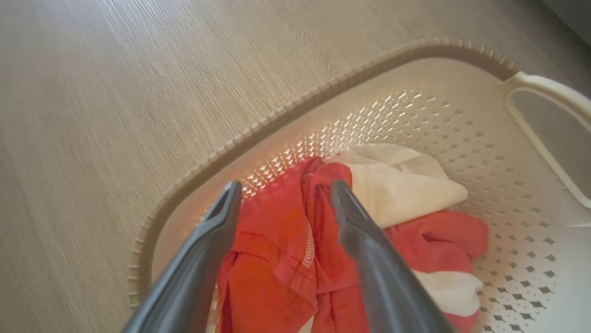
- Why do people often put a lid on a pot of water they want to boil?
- The lid traps heat, so the water boils sooner.
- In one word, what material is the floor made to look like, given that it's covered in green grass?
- Wood
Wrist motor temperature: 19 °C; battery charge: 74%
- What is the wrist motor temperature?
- The wrist motor temperature is 19 °C.
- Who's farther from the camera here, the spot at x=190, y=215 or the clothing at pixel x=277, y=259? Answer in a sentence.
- Depth comparison of the spot at x=190, y=215 and the clothing at pixel x=277, y=259: the farther is the clothing at pixel x=277, y=259.
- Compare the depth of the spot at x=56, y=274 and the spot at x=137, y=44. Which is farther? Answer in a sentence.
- Given the spot at x=56, y=274 and the spot at x=137, y=44, the farther one from the lens is the spot at x=137, y=44.
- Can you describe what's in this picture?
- A gripper reaches over a pale perforated basket holding red and white fabric, which sits on a wood-look floor.
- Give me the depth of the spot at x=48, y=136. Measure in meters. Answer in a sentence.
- In camera coordinates, the spot at x=48, y=136 has a depth of 0.343 meters.
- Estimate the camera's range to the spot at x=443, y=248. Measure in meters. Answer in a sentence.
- The distance between the camera and the spot at x=443, y=248 comes out to 0.193 meters.
